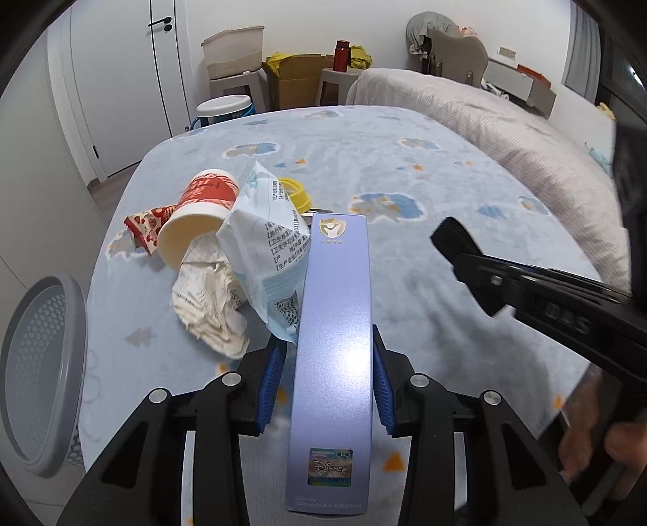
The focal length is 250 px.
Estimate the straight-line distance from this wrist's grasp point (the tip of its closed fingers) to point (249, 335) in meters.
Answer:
0.068

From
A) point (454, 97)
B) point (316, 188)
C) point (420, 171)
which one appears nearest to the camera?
point (316, 188)

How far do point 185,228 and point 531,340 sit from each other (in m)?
0.304

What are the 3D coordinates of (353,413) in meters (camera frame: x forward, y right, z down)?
(0.083, 0.011, 0.051)

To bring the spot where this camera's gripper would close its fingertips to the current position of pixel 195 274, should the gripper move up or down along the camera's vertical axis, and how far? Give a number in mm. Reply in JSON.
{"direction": "up", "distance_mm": 35}

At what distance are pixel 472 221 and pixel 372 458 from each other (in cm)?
27.3

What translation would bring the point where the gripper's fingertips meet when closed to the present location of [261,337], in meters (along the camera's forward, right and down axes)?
(0.040, -0.045, 0.009)

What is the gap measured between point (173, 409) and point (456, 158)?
1.626 feet

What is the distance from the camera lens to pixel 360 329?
10.3 centimetres

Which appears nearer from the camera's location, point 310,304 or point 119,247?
point 310,304

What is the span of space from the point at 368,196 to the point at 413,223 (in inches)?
2.44

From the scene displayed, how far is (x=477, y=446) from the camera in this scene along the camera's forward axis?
0.051m

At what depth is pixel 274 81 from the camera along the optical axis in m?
1.124

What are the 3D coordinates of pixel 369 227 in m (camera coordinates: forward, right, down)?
(0.243, 0.044, -0.049)

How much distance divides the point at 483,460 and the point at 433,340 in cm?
13.3

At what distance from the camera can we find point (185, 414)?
6.2 cm

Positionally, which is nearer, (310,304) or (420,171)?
(310,304)

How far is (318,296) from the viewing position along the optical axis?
0.111m

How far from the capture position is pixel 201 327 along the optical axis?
0.145 metres

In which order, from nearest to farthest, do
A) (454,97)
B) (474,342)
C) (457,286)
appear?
(474,342)
(457,286)
(454,97)

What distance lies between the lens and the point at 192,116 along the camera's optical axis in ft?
4.197

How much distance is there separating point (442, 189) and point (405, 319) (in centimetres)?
21.5

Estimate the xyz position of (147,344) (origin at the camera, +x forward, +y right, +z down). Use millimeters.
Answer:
(158, -143, 55)

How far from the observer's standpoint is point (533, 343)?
16.4 cm

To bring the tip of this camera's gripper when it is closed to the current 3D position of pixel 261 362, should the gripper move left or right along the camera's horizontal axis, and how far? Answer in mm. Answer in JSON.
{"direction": "left", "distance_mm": 24}

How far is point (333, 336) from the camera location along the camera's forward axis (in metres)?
0.101
